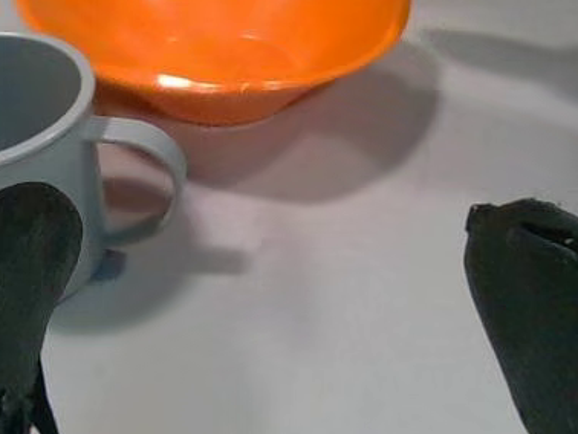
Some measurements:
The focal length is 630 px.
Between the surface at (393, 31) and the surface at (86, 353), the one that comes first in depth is the surface at (86, 353).
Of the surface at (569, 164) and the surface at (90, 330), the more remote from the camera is the surface at (569, 164).
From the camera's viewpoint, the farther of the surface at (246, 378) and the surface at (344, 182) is the surface at (344, 182).
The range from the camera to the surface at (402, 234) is 27.9 cm.
